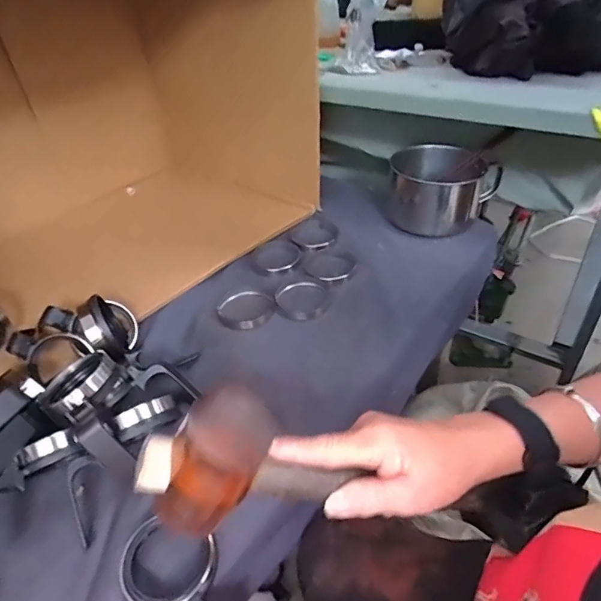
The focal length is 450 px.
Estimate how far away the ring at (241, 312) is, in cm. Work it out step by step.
Endpoints: (215, 309), (274, 309)
Real size ≈ 7.5 cm
Apparent size = 274 − 215 = 59 px
Depth = focal length × real size / apparent size = 450 × 7.5 / 59 = 57.2 cm
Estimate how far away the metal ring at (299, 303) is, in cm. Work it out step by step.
Endpoints: (274, 300), (329, 300)
Real size ≈ 7.1 cm
Apparent size = 329 − 274 = 55 px
Depth = focal length × real size / apparent size = 450 × 7.1 / 55 = 58.1 cm
